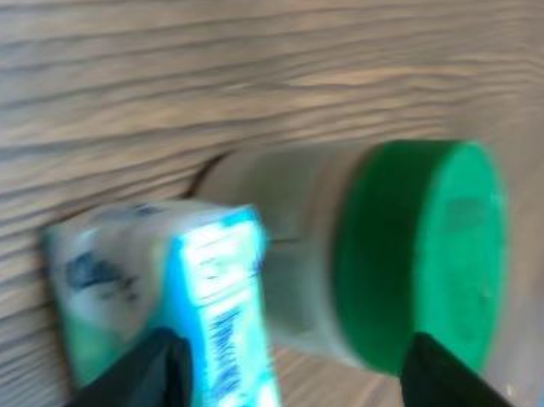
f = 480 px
<question>fingers to the green lid at 422,222 how far
In cm, please. Tell me briefly.</question>
<answer>About 4 cm.</answer>
